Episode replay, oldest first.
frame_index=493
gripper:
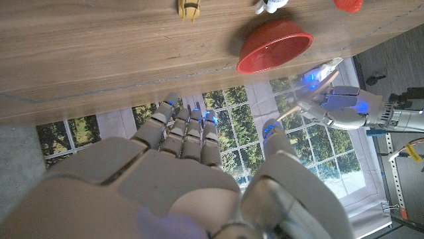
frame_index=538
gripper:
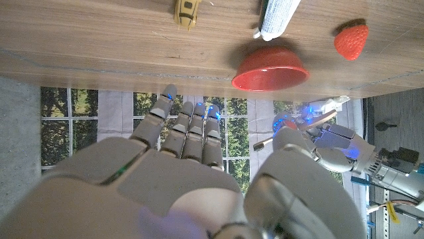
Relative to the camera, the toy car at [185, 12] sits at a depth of 20.0 centimetres.
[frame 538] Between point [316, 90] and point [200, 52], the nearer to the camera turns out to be point [200, 52].
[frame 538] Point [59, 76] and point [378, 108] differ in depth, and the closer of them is point [59, 76].
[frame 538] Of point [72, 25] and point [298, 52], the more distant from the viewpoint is point [298, 52].
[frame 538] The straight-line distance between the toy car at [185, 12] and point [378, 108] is 219.4 centimetres.
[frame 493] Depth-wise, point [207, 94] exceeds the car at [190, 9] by 54.1 centimetres.
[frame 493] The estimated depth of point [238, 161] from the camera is 74.6 centimetres.
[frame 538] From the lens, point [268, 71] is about 38.0 centimetres away.
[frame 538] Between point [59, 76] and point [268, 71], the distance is 68.0 centimetres.
